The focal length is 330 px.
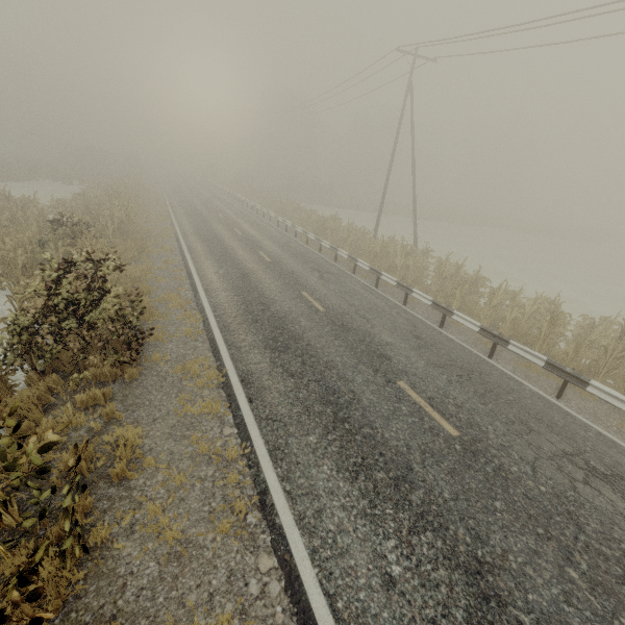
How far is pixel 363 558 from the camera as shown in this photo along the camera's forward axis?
4289mm

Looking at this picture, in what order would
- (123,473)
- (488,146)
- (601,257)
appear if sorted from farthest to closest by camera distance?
1. (488,146)
2. (601,257)
3. (123,473)

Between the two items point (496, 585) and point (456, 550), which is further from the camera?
point (456, 550)

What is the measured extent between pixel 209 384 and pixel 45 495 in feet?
11.4

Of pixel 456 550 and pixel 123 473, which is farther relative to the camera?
pixel 123 473

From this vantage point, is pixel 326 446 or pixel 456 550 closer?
pixel 456 550

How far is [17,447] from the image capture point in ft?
9.41

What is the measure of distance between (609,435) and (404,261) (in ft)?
32.9

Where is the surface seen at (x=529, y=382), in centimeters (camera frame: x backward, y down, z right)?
(-921, 190, 588)

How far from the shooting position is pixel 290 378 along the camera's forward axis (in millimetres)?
7555

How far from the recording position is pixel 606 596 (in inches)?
167

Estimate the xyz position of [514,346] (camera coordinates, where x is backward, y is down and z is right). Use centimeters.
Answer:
(-932, 92, 554)

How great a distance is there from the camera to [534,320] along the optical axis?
11.9 metres

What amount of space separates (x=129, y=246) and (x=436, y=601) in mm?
15728

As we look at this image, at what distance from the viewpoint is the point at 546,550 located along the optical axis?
4.66 meters

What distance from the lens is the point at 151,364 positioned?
7721 mm

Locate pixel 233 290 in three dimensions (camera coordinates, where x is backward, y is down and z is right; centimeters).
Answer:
(-1206, -83, -288)

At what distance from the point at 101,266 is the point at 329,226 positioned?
16.8 m

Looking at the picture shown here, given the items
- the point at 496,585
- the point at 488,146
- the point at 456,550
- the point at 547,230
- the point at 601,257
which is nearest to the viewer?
the point at 496,585

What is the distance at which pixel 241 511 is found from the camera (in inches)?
189

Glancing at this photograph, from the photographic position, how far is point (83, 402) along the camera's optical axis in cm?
619

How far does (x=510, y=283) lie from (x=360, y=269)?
36.6 ft
